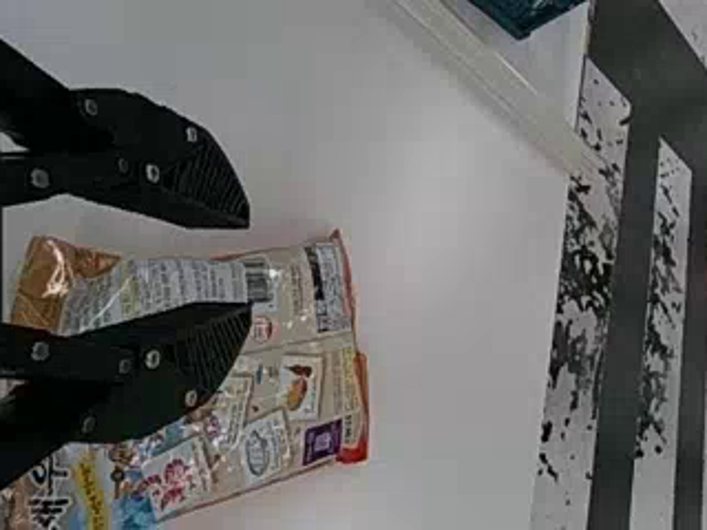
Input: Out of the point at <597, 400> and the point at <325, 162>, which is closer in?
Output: point at <325, 162>
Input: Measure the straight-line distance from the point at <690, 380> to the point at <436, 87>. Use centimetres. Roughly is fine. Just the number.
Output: 261
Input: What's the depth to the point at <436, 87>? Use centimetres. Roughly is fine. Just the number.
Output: 47
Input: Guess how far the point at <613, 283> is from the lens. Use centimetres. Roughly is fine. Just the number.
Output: 199
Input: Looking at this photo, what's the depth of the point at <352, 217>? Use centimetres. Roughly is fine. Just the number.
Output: 40
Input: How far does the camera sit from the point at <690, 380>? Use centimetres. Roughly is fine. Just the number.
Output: 232
